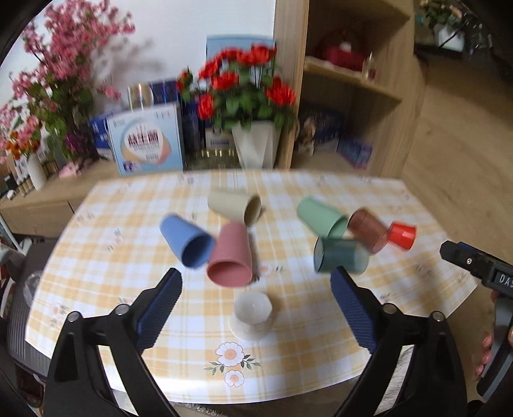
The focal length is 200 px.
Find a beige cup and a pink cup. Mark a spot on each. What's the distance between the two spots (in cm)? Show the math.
Beige cup: pixel (237, 206), depth ≈ 38.7 cm
Pink cup: pixel (234, 241), depth ≈ 31.1 cm
Difference across the image ≈ 5.8 cm
Depth difference = 38.7 - 31.1 = 7.6 cm
Total distance = √(difference across the image² + depth difference²) = √(5.8² + 7.6²) = 9.6 cm
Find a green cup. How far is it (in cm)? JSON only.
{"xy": [326, 222], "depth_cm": 36.7}
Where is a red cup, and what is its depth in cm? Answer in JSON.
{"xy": [403, 235], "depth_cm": 36.8}
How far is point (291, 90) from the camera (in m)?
0.429
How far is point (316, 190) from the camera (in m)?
0.563
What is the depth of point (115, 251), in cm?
33.8
